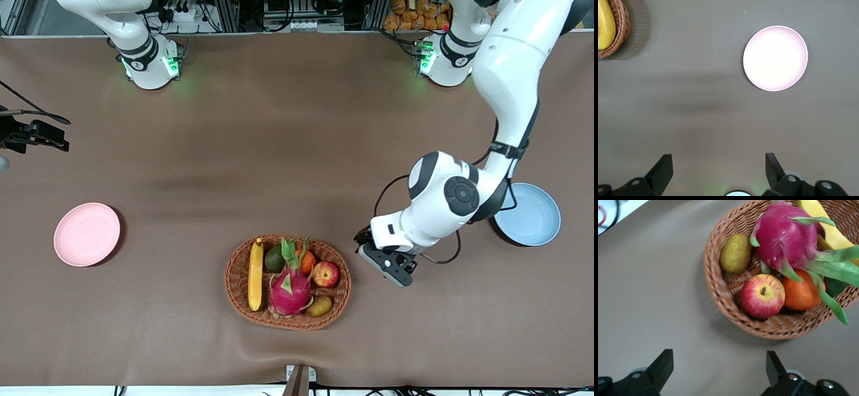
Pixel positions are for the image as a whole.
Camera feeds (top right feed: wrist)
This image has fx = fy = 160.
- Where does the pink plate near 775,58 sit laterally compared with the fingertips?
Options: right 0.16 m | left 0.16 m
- right 0.16 m
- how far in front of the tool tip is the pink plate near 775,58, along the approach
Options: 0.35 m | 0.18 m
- 0.35 m
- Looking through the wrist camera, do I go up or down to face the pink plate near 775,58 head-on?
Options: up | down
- up
